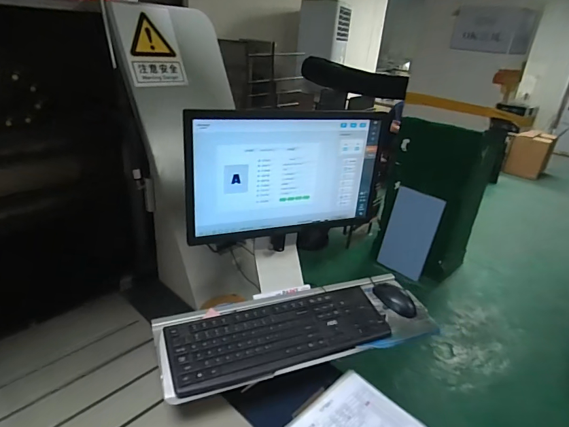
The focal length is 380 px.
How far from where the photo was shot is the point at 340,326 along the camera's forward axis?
78.9 cm

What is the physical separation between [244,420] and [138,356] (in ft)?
0.893

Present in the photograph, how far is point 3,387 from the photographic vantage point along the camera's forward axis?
74.1cm

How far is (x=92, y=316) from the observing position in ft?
3.018

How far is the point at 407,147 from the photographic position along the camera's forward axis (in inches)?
102.40

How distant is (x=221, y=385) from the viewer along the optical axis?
0.656 metres

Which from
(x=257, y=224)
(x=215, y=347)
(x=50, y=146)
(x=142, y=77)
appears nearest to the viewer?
(x=215, y=347)

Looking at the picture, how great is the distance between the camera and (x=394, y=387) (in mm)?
1926

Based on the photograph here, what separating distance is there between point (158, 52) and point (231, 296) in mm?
674

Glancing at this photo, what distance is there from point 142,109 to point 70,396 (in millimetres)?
642

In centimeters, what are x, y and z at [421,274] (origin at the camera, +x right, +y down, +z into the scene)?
(100.0, 44.6, 277.1)

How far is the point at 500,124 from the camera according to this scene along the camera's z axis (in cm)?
231.6

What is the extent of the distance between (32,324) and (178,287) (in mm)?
339

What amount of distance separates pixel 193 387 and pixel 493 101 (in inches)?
92.38

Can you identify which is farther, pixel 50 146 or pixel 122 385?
pixel 50 146

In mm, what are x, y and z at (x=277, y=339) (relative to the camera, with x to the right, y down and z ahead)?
(-13, 246, 739)

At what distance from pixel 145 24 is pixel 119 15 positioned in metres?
0.064

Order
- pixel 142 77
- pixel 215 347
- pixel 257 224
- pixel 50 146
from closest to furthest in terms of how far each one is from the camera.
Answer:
pixel 215 347, pixel 257 224, pixel 142 77, pixel 50 146

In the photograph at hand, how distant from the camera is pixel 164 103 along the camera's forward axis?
97.3 cm

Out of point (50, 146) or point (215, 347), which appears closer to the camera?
point (215, 347)

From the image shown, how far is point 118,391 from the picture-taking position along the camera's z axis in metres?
0.734

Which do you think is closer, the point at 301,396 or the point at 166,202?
the point at 301,396

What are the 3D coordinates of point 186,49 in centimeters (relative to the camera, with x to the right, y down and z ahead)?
(-25.8, -43.2, 99.8)
